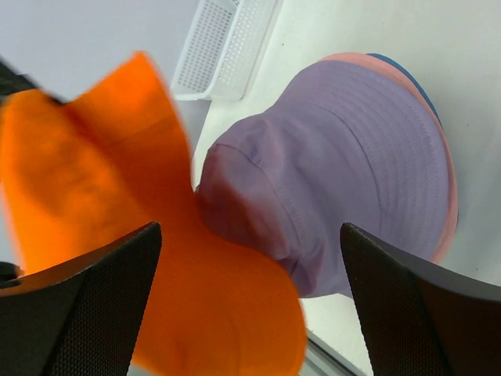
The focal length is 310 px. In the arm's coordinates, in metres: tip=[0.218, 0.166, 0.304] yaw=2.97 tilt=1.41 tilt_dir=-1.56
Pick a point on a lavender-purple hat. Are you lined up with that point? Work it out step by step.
Lavender-purple hat: at (347, 149)
Where the gripper would land, going straight down: (458, 281)
Offset right in the picture ≈ 0.007 m (measured in the arm's xy plane; from this camera angle, the point appears left of the landing spot)
Offset up in the picture ≈ 0.077 m
Picture right, in the arm's axes = (cos(yaw), sin(yaw)) = (cos(2.97), sin(2.97)) = (-0.985, 0.171)
Picture up, in the arm's axes = (-sin(yaw), cos(yaw)) = (-0.171, -0.985)
Move = offset right × picture right + offset up × picture up = 0.007 × (-0.985, 0.171) + 0.077 × (-0.171, -0.985) = (-0.020, -0.075) m
Goal = tip + move = (0.218, 0.166) + (-0.020, -0.075) = (0.198, 0.091) m
Length of the move = √((-0.020)² + (-0.075)²) = 0.078 m
Lined up (within 0.02 m)? 0.078 ≥ 0.02, so no
